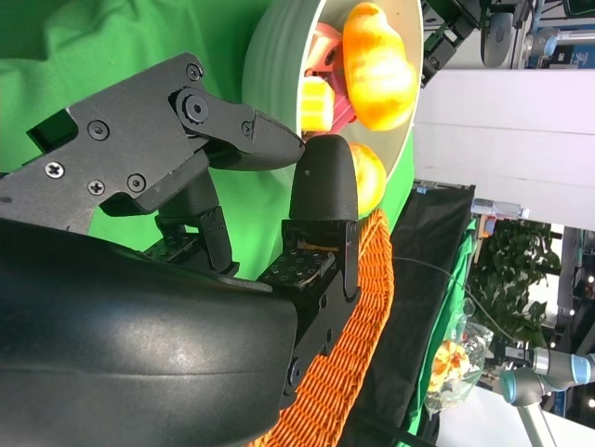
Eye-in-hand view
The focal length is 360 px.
### Is the gap between the camera and point (278, 250) smaller than 30cm? Write 1 for yes and 0 for no.
0

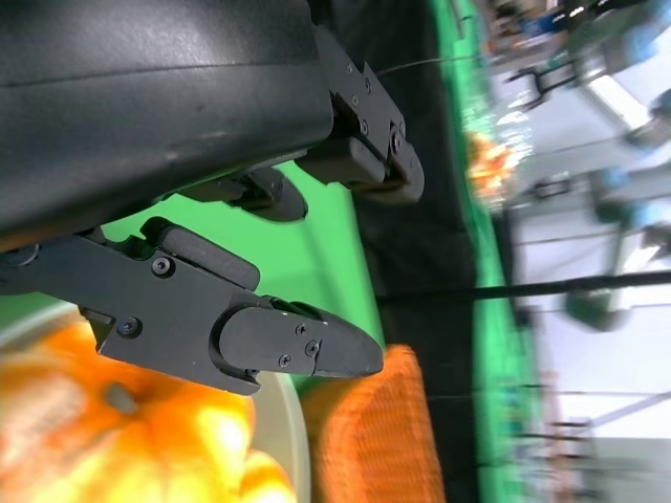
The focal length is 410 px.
### Is the gap between the camera and point (373, 144) smaller than 5cm? Write 1 for yes and 0 for no.
0

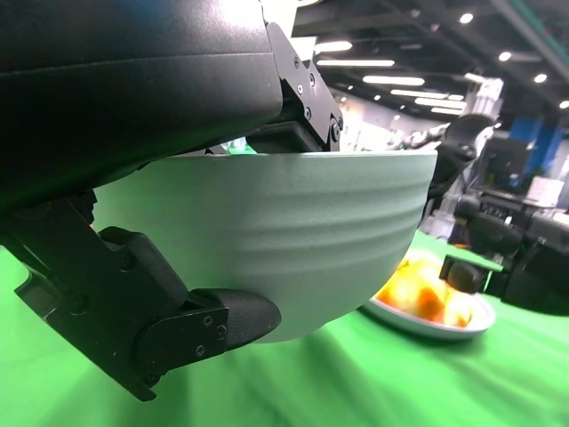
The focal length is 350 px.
### Is the gap between the camera and point (498, 155) smaller than 200cm? Write 1 for yes and 0 for no.
0

